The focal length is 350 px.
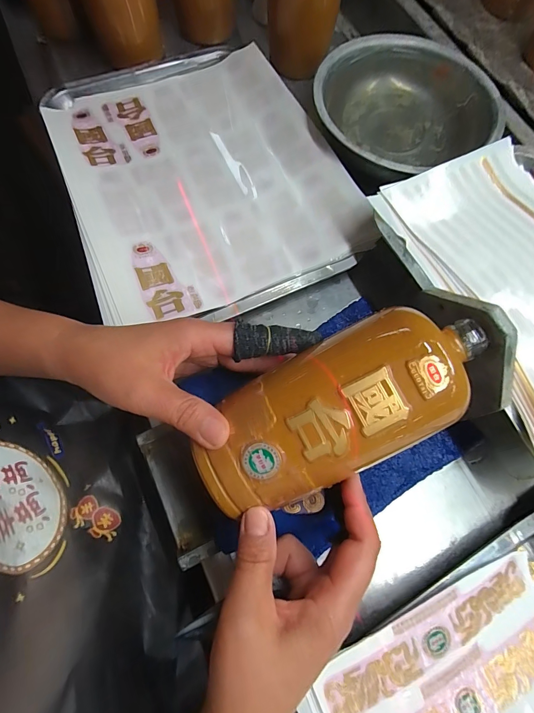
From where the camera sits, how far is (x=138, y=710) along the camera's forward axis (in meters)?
0.228

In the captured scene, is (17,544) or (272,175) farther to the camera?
(272,175)

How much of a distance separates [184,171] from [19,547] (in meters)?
0.370

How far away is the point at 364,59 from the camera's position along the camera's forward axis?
1.320ft

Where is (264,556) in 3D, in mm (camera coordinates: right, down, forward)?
(-1, 111, 192)

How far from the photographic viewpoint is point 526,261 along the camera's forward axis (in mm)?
305

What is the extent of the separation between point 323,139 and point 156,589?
0.462 metres

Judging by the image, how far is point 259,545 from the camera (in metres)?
0.195

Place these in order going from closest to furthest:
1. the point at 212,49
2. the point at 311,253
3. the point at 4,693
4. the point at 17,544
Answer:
the point at 4,693 → the point at 17,544 → the point at 311,253 → the point at 212,49

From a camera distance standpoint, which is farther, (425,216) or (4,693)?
(425,216)

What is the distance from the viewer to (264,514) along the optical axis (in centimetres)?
20.3

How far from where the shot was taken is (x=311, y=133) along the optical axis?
0.386 meters

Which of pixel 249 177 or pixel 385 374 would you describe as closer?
pixel 385 374

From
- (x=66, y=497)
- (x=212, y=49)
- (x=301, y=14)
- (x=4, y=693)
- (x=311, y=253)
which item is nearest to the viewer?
(x=4, y=693)

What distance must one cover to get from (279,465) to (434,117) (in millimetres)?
440

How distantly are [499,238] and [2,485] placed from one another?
17.14 inches

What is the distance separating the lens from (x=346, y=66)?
0.397 m

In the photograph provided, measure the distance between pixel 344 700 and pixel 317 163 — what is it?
18.24 inches

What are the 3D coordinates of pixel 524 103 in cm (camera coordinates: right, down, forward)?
(29.9, -29.4, 40.2)

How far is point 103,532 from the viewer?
9.94 inches

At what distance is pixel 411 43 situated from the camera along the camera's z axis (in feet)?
1.327

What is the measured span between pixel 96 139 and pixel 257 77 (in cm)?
20.4

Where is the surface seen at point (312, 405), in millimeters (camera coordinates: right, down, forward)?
(25, 27, 191)
